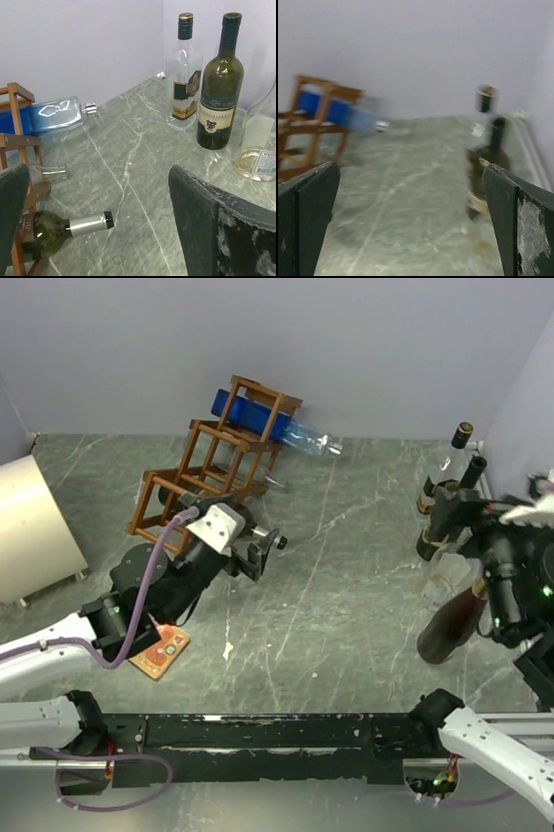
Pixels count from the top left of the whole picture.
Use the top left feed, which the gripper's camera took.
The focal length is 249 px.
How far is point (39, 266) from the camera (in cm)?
39.1
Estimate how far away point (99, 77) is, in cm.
75.2
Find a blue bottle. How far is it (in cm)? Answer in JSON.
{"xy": [32, 118], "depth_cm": 51.9}
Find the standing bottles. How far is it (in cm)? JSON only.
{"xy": [219, 86], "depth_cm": 48.0}
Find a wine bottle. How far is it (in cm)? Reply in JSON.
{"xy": [61, 227], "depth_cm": 39.0}
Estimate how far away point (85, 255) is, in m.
0.445
